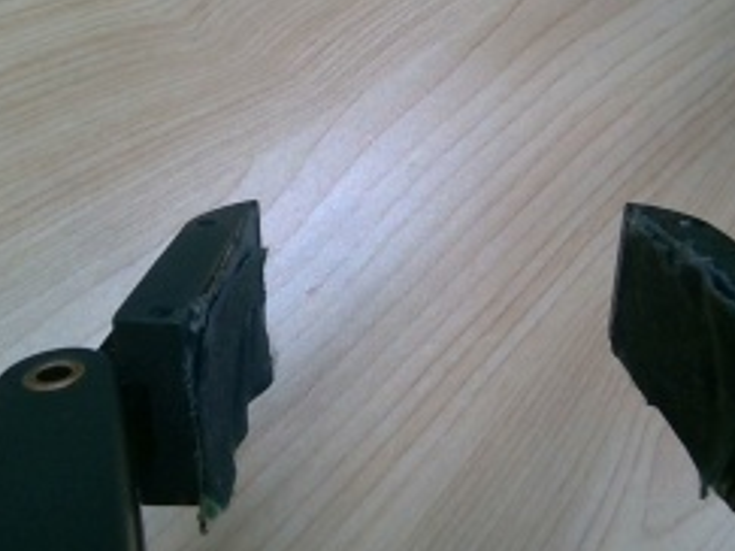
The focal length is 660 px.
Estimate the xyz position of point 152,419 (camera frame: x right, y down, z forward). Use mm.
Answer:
(-24, 16, 74)

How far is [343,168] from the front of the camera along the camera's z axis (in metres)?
0.17

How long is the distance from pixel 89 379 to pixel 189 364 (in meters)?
0.01

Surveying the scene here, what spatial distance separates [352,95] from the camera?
0.603ft

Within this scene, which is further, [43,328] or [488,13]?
[488,13]

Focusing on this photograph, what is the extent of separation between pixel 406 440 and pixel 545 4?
0.16 metres

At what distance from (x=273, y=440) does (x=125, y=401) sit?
0.239 feet

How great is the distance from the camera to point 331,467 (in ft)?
0.47

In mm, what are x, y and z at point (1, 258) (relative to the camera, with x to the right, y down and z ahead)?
(-80, -4, 143)

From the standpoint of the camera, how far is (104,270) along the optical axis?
148 millimetres

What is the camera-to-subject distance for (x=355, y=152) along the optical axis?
176 millimetres

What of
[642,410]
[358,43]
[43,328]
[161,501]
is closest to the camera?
[161,501]

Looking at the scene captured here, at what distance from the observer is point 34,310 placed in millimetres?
141

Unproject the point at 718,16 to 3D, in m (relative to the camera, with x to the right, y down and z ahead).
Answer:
(0.133, -0.098, 0.240)

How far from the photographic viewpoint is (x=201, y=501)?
0.08 m

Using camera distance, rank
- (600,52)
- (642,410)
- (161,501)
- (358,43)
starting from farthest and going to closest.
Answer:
(600,52)
(358,43)
(642,410)
(161,501)

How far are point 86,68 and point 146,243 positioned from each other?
5.3 cm

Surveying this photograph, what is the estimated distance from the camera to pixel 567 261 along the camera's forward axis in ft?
0.59

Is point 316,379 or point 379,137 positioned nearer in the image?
point 316,379

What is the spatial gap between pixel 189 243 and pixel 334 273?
7.4 cm

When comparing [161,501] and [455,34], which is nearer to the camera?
[161,501]

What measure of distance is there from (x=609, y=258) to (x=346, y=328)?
0.260 feet

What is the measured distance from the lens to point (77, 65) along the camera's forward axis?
166 mm
